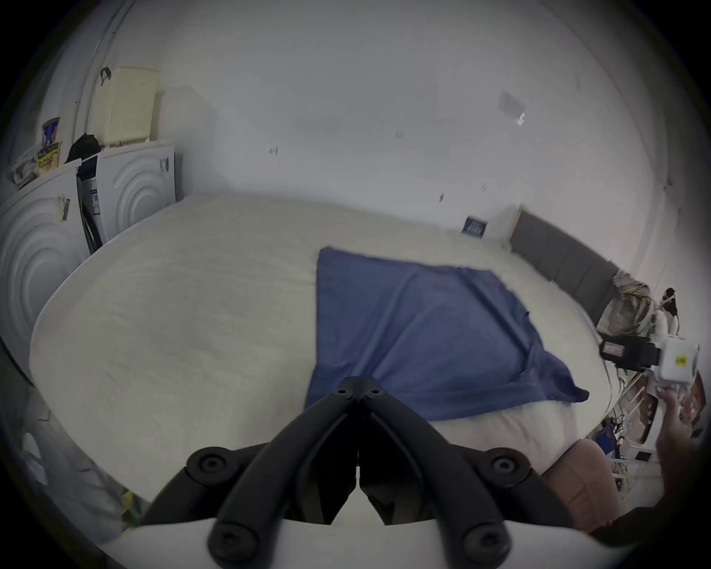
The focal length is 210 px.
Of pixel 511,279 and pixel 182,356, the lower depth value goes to pixel 182,356.
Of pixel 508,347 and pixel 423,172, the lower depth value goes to pixel 508,347.
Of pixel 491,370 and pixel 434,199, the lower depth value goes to pixel 491,370.
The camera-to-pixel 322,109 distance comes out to 0.829m.
